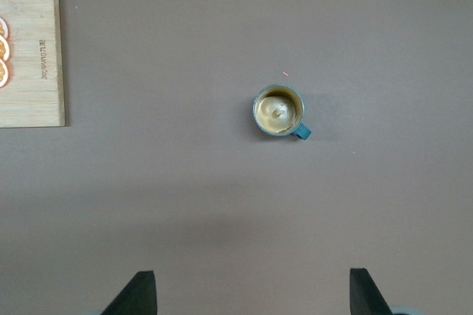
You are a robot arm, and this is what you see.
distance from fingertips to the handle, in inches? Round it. ~17 inches
